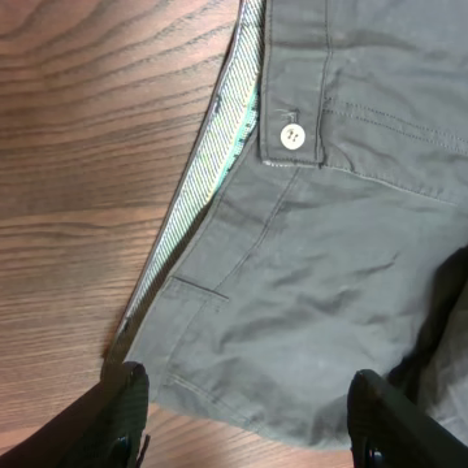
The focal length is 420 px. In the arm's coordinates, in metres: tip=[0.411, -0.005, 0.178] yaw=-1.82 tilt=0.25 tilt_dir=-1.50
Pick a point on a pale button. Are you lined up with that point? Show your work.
Pale button: pixel (291, 131)
Going straight down, the gripper lands at: (180, 180)
Offset right in the image ~ 0.070 m
Offset up in the image ~ 0.029 m
Image right, in the arm's axes = (cos(yaw), sin(yaw)) = (cos(-1.82), sin(-1.82)) = (-0.247, -0.969)
Image up, in the arm's axes = (-sin(yaw), cos(yaw)) = (0.969, -0.247)
Move = offset right * image right + offset up * image up = 0.070 * (-0.247, -0.969) + 0.029 * (0.969, -0.247) = (0.011, -0.075) m
New position = tip + move = (0.411, -0.005) + (0.011, -0.075) = (0.422, -0.080) m
Distance to move = sqrt(0.011**2 + (-0.075)**2) = 0.076 m
Lined up (within 0.02 m)? 0.076 >= 0.02, so no
